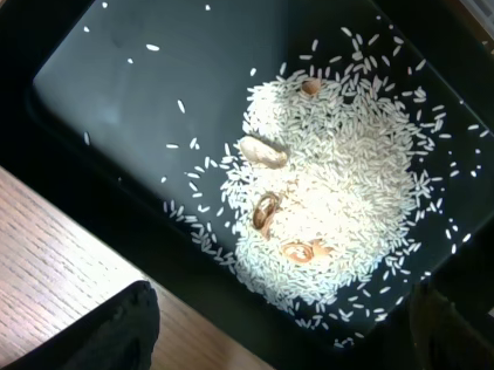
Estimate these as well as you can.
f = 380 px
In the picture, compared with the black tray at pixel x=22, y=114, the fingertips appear lower.
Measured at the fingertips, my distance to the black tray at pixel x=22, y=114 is 182 millimeters.
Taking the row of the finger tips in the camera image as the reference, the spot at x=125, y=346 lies below it.
